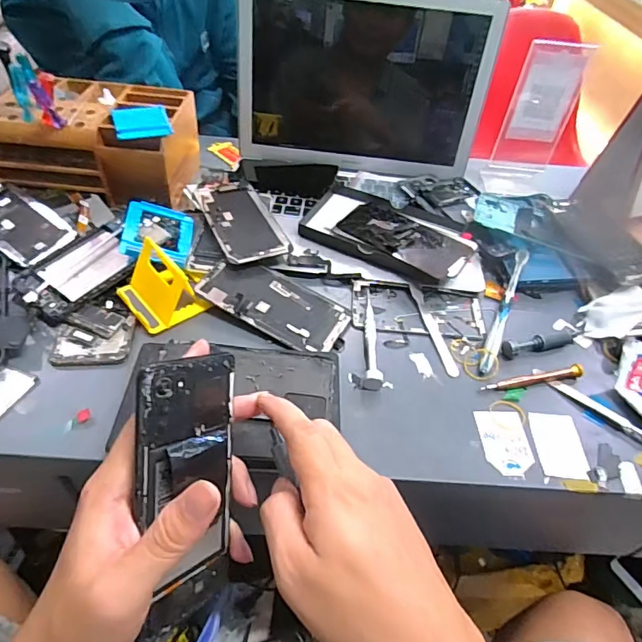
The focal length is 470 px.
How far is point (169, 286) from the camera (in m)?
0.435
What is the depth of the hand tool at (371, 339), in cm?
46.5
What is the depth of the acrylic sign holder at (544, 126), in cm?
65.0
